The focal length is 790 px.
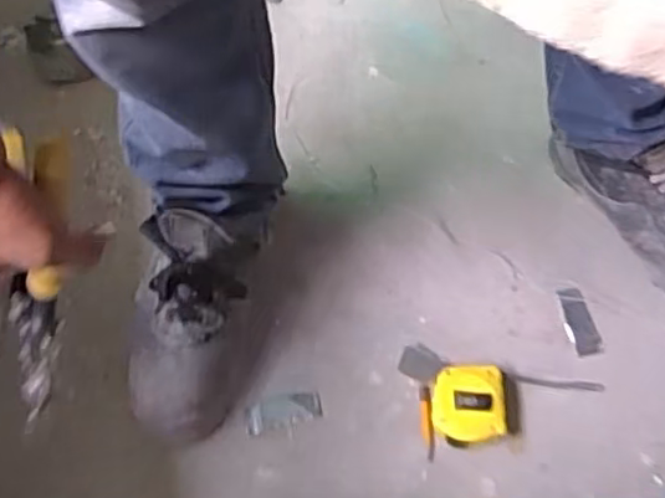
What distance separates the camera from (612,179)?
762 millimetres

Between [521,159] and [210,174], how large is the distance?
378mm

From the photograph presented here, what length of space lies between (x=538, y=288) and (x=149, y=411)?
15.43 inches

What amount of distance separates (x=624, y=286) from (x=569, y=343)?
89 mm

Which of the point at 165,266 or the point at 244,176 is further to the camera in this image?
the point at 165,266

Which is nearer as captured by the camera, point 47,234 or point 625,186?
point 47,234

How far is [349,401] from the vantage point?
0.76 meters

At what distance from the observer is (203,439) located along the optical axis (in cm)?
74.3

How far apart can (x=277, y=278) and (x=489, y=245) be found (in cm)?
22.5

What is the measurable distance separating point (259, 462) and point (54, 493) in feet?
0.60

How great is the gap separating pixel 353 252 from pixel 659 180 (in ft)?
1.04

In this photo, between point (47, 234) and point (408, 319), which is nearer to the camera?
point (47, 234)

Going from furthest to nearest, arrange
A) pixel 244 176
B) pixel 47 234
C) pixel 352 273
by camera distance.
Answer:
1. pixel 352 273
2. pixel 244 176
3. pixel 47 234

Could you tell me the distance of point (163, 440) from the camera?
29.34 inches

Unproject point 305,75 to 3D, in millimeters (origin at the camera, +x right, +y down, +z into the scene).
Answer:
(-31, -212, 948)

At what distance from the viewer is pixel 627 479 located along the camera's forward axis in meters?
0.72

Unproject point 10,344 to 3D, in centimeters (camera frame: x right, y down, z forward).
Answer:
(-30.8, 9.0, 79.6)

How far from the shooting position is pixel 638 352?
76.3cm

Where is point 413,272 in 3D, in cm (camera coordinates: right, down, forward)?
(8.6, 2.3, 82.5)

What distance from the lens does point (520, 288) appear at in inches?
31.70

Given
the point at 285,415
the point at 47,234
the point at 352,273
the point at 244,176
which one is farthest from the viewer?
the point at 352,273

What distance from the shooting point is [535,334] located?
2.560 feet

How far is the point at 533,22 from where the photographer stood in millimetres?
121
